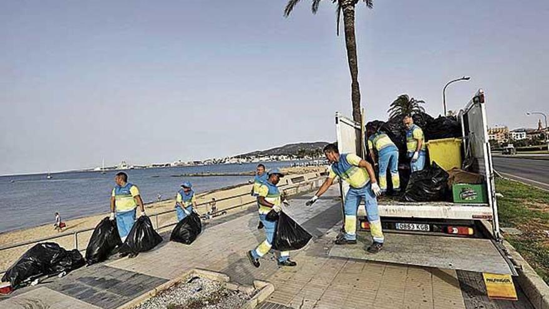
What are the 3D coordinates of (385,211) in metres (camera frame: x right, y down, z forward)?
(1.63, 0.83, 4.62)

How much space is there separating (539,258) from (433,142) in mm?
2379

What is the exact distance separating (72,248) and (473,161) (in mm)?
15170

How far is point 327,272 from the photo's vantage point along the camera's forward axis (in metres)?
4.66

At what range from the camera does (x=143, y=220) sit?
19.5 feet

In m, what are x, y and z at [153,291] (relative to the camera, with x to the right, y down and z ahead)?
(-1.51, 1.70, 3.94)

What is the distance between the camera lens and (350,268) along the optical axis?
4770 millimetres

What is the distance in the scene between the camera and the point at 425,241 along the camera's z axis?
14.1 feet

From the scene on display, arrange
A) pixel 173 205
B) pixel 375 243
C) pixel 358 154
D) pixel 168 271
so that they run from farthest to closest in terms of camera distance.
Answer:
pixel 173 205 > pixel 358 154 > pixel 168 271 > pixel 375 243

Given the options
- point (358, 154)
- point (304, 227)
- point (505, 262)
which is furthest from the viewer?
point (304, 227)

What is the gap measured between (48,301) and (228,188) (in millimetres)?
41295

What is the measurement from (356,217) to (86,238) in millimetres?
16467

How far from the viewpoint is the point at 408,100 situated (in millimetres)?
28828

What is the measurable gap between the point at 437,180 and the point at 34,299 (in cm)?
585

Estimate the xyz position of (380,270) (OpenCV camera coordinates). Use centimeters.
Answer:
(155, 170, 462)

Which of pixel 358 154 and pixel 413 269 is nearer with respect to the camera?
pixel 413 269

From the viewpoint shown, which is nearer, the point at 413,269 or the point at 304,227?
the point at 413,269

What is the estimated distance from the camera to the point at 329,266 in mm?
4895

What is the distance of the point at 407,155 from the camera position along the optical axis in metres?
6.33

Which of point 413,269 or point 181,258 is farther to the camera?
point 181,258

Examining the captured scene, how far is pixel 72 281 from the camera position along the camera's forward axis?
15.9 feet

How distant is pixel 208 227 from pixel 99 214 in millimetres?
22791

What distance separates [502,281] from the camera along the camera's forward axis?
11.5 ft
